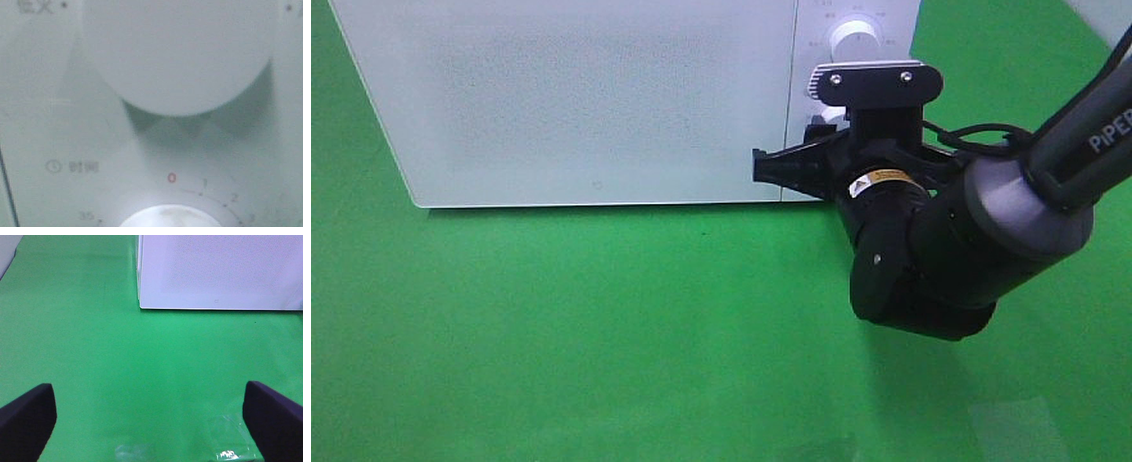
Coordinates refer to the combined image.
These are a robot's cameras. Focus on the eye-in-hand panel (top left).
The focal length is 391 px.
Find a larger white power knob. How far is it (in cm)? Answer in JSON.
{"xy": [178, 42], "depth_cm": 7.2}
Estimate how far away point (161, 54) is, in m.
0.073
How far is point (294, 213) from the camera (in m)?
0.116
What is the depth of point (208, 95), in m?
0.077
